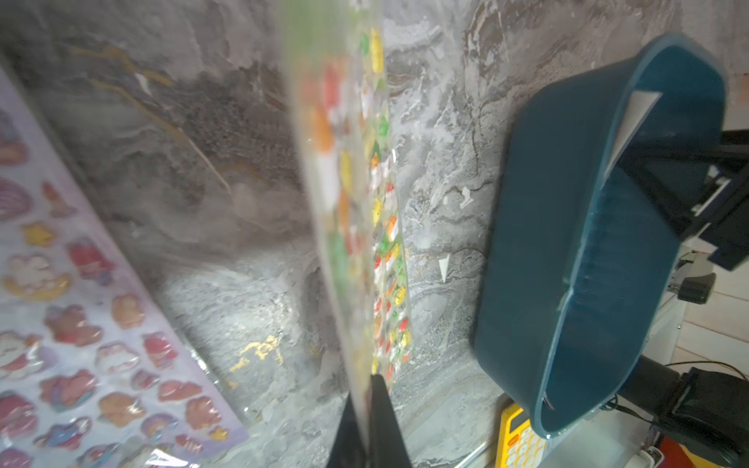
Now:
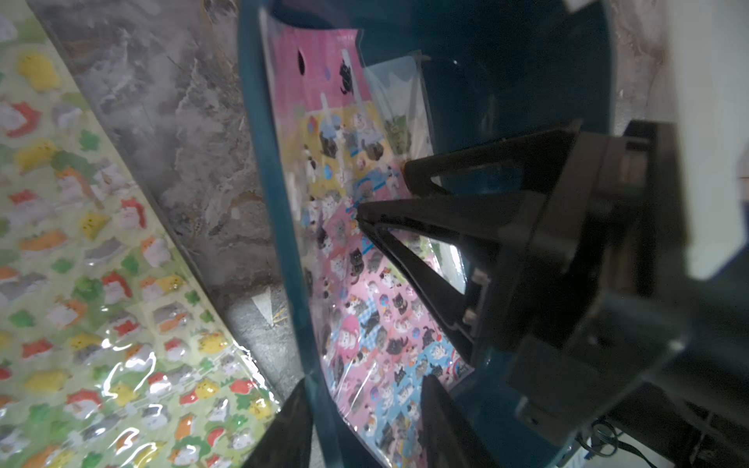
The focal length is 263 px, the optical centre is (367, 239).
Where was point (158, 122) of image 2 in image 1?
[424, 132]
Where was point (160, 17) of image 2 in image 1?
[442, 61]
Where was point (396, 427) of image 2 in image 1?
hidden
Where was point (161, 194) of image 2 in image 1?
[414, 182]
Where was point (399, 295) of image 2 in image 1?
hidden
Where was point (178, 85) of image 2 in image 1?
[440, 108]
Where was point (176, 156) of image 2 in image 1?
[427, 156]
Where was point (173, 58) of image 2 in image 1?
[442, 89]
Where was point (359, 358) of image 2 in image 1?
hidden
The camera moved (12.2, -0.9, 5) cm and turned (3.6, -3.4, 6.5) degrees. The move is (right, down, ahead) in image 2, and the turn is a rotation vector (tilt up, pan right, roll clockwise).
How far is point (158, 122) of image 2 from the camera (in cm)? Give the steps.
Match in image 1: (424, 132)
Lens distortion: small
With the camera's turn undone = (424, 132) rotated by (-3.6, 3.4, -6.5) degrees = (427, 143)
Parallax in x = 427 − 158 = 269 px
Pixels from centre = 427 − 367 = 60 px
Depth = (focal length × move right − pixels from centre × move ahead) / parallax = (263 × 12.2 − 60 × 5) / 269 = (3208.6 − 300) / 269 = 2908.6 / 269 = 10.8 cm
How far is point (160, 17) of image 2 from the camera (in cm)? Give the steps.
Match in image 1: (442, 61)
Lens distortion: small, but non-square pixels can throw off triangulation
Estimated depth ≈ 10.3 cm
